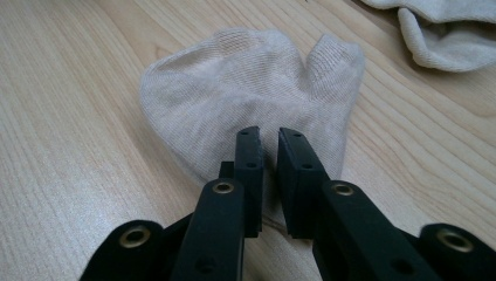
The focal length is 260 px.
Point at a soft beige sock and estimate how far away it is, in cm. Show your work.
Pixel: (234, 84)
Endpoints: (141, 93), (344, 138)
Apparent size = √((344 - 141)² + (138 - 93)²) = 208 px
Real size ≈ 9.2 cm
Distance = focal length × real size / apparent size = 260 × 9.2 / 208 = 11.5 cm
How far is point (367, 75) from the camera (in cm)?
14.8
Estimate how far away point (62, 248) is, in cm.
9.4
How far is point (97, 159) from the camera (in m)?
0.109
